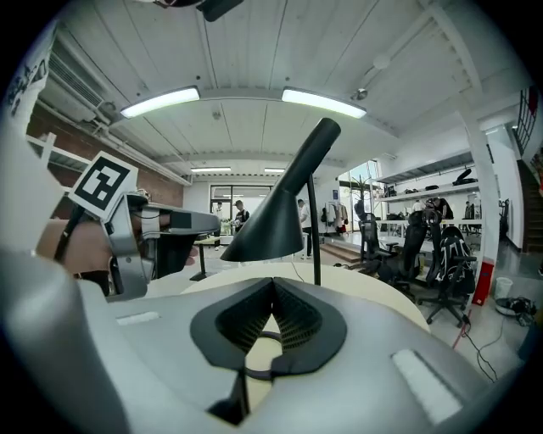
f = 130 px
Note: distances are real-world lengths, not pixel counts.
Query: What's the length of the vector from the point at column 372, row 229 to the point at column 176, row 257? A rough figure will do.
Result: I'd say 2.0 meters.
Query: Point to the thin stem, then give the depth in metres. Not visible? Then just say "absent".
Result: column 314, row 230, 0.2 meters
